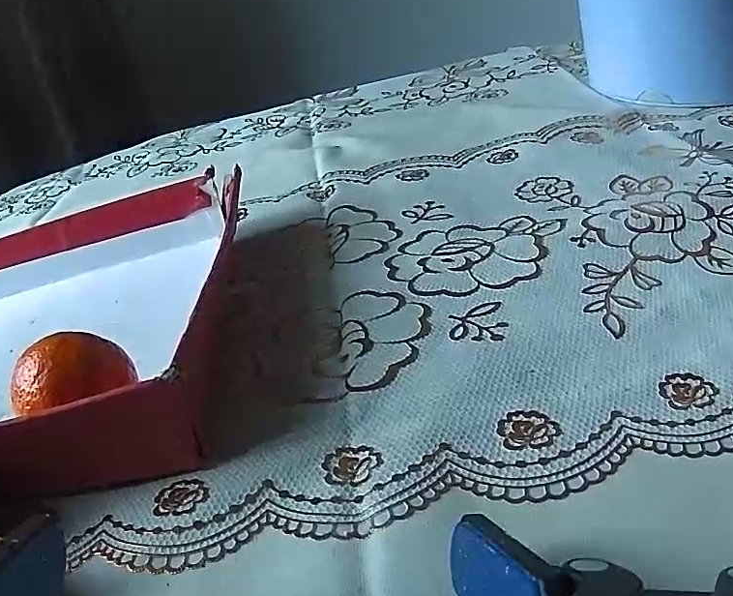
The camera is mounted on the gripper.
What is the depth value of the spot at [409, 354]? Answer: 245 mm, roughly.
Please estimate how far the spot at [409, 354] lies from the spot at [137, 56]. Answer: About 1181 mm apart.
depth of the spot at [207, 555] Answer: About 182 mm from the camera.
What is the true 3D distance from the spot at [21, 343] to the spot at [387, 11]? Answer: The distance is about 908 mm.
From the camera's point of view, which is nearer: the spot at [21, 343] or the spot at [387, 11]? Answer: Looks like the spot at [21, 343].
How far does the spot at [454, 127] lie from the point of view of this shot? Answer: The spot at [454, 127] sits about 460 mm away.
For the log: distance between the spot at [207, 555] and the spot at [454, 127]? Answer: ~346 mm
